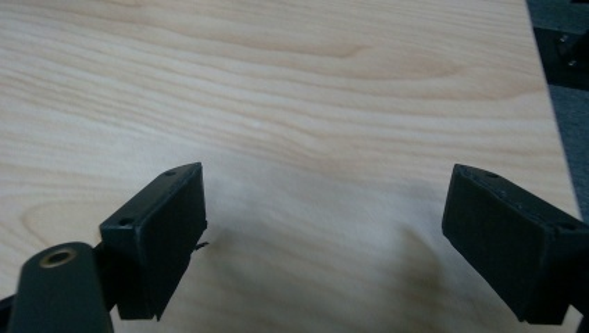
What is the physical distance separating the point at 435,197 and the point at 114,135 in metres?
0.136

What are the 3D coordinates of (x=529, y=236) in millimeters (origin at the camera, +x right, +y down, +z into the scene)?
(51, 15, 64)

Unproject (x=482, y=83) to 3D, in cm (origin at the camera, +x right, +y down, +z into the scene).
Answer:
(9.6, -4.2, 15.1)

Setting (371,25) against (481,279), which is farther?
(371,25)

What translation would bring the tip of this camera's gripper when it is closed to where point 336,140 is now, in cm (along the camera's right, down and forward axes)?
(1.0, -2.0, 1.8)

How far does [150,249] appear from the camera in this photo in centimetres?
6.5

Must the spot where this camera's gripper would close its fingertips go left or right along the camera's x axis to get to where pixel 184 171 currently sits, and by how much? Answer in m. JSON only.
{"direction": "left", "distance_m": 0.041}

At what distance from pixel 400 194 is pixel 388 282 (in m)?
0.034

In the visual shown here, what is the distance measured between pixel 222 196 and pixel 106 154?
0.054 metres

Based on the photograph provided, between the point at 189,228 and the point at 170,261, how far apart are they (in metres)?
0.012

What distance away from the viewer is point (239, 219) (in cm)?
11.2

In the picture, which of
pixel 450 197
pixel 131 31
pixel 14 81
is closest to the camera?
pixel 450 197

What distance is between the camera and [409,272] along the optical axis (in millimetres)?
103

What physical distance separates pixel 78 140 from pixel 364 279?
12.9cm

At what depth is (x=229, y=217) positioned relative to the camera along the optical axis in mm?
112

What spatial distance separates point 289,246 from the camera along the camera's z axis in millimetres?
107

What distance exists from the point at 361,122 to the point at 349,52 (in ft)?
0.160

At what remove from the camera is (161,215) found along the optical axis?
0.069 metres

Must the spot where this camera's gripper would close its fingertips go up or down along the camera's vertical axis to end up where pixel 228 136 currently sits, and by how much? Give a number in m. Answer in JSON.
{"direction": "up", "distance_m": 0.022}

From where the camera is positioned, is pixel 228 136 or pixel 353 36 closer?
pixel 228 136

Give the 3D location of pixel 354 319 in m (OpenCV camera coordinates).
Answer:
(0.020, 0.049, 0.095)

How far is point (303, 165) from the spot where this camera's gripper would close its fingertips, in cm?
1.5

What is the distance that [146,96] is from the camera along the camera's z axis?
0.142 m

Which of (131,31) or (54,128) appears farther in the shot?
(131,31)

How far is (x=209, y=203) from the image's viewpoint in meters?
0.115

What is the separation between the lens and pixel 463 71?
156mm

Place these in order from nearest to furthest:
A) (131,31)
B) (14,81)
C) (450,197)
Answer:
(450,197)
(14,81)
(131,31)
